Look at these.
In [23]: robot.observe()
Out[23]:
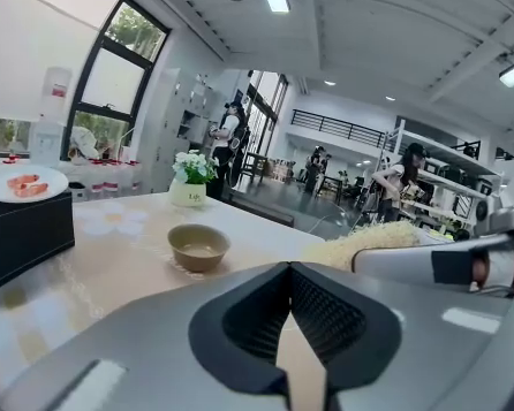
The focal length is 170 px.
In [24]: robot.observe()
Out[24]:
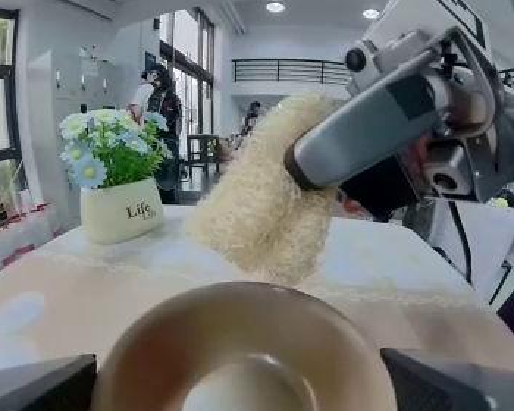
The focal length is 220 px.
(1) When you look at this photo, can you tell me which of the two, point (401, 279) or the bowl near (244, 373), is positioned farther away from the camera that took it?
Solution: point (401, 279)
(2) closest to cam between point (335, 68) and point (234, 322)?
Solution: point (234, 322)
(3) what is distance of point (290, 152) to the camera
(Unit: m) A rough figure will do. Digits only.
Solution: 0.1
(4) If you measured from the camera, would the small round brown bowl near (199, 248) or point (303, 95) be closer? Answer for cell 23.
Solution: small round brown bowl near (199, 248)
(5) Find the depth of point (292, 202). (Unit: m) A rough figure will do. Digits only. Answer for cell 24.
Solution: 0.1
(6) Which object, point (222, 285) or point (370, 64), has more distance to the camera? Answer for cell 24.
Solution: point (370, 64)
